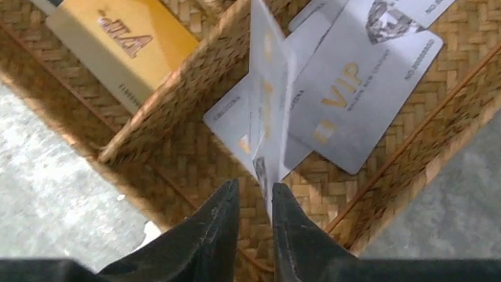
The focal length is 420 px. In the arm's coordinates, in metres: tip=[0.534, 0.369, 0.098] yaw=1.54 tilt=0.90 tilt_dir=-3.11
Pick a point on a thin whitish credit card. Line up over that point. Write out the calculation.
Thin whitish credit card: at (376, 52)
Where the gripper would land: (270, 175)
Gap right in the image ≈ 0.056 m
Gap up in the image ≈ 0.066 m
Image right, in the arm's axes = (cos(yaw), sin(yaw)) = (cos(1.54), sin(1.54)) = (0.031, 1.000)
Image up, in the arm's axes = (-sin(yaw), cos(yaw)) = (-1.000, 0.031)
Move = gap right × image right + gap up × image up = 0.056 × (0.031, 1.000) + 0.066 × (-1.000, 0.031) = (-0.064, 0.058) m
Goal = tip + move = (0.534, 0.369) + (-0.064, 0.058) = (0.470, 0.427) m
Length of the move = √((-0.064)² + 0.058²) = 0.086 m
Lined up to begin with (within 0.02 m)? 0.086 ≥ 0.02, so no
